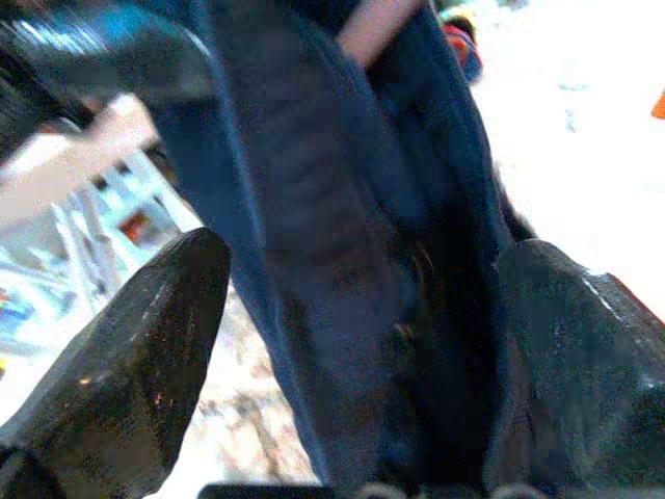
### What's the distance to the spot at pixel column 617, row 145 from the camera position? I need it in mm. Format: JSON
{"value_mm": 1102}

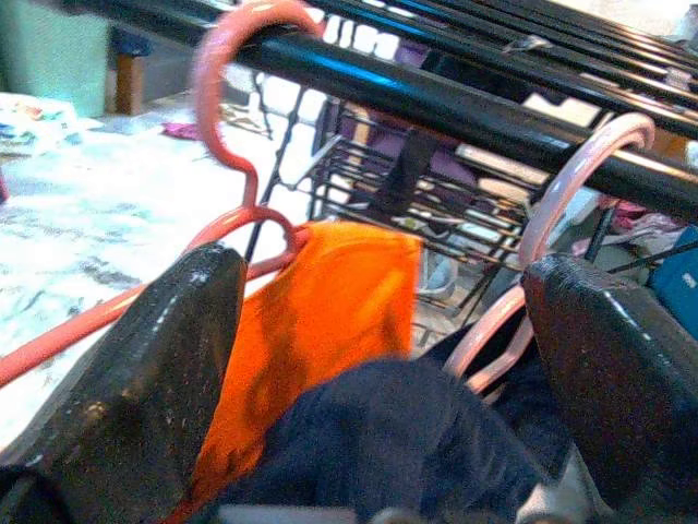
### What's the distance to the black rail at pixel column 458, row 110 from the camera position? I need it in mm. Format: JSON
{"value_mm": 176}

